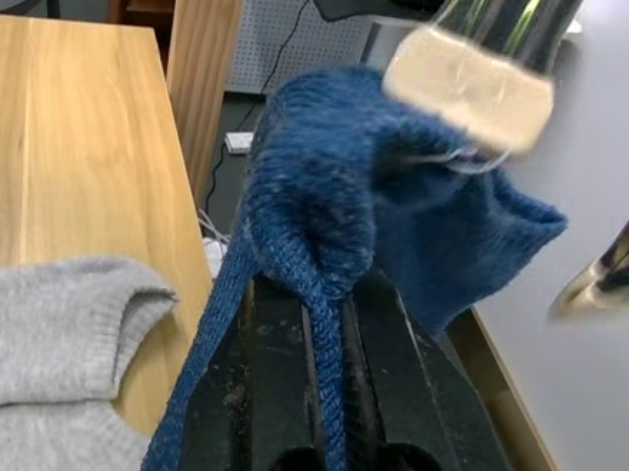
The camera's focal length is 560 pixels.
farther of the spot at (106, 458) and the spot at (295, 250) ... the spot at (106, 458)
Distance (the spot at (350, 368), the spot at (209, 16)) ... 36.5 cm
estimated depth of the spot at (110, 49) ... 43.3 cm
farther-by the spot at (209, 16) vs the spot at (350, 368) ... 31.2 cm
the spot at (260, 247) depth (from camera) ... 7.8 cm
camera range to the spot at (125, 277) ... 26.8 cm
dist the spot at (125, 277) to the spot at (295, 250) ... 21.2 cm
